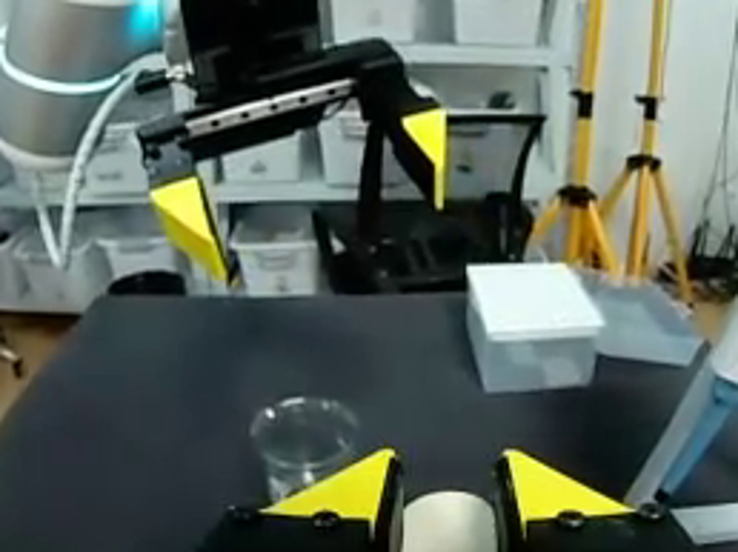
Q1. Work out how far the surface at <676, 501> is from the camera's viewpoint.
A1. Approx. 36.8 cm

Q2. Between the surface at <696, 190> and the surface at <135, 496>, which is nearer the lens?
A2. The surface at <135, 496>

Q3. Distance from the surface at <135, 496> to the surface at <187, 304>?
A3. Approx. 30.8 cm

Q4. What's the range from the camera to the surface at <479, 453>?
A4. Approx. 44.6 cm

Q5. Of the two, the surface at <187, 304> and the surface at <270, 92>, which one is farther back?
A5. The surface at <187, 304>

Q6. Is the surface at <676, 444> at less than 44 cm from the camera? Return a boolean.
A6. True

Q7. Estimate the true distance between the surface at <676, 501> and the surface at <479, 453>.
A7. Approx. 15.5 cm

